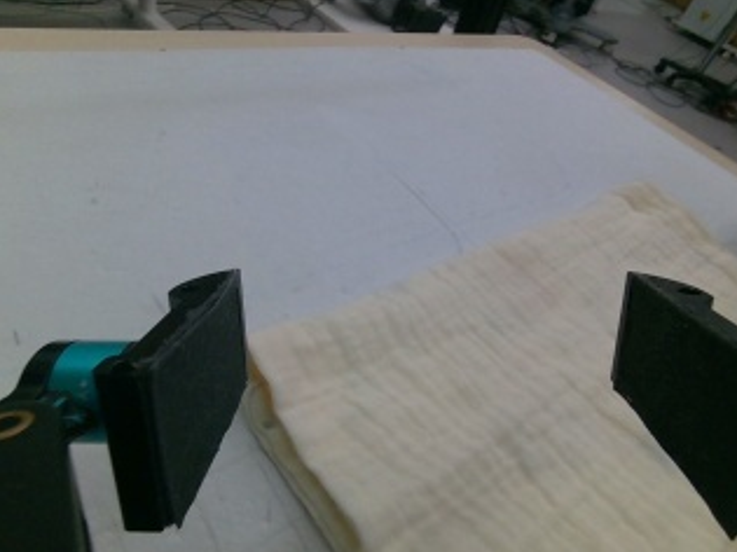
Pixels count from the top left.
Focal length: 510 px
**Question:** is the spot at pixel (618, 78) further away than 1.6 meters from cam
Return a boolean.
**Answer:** True

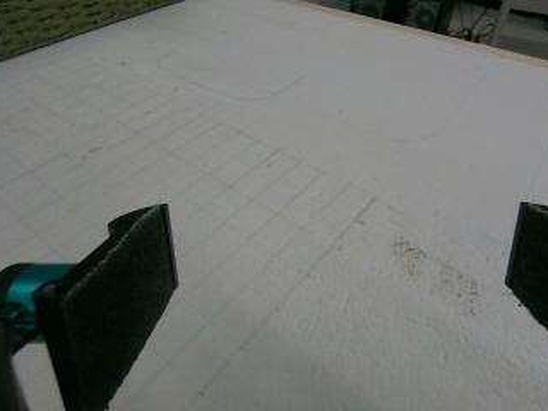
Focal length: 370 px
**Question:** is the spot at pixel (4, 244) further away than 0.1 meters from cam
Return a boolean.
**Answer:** True

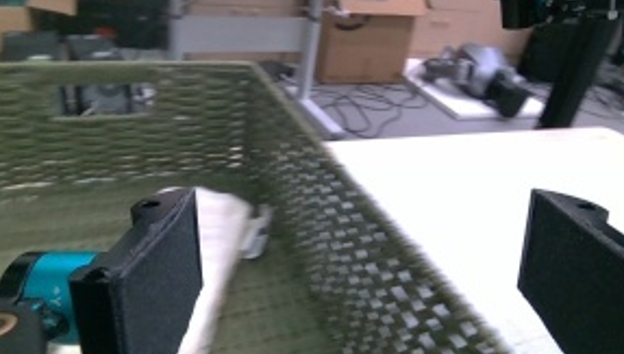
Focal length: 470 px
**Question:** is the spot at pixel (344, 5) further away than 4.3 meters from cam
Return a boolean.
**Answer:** False

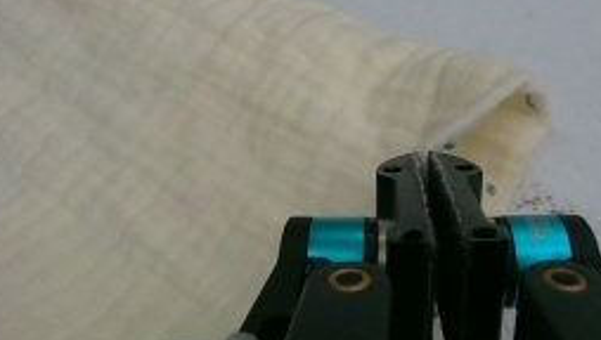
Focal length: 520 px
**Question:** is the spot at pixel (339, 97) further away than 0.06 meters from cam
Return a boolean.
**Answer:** True

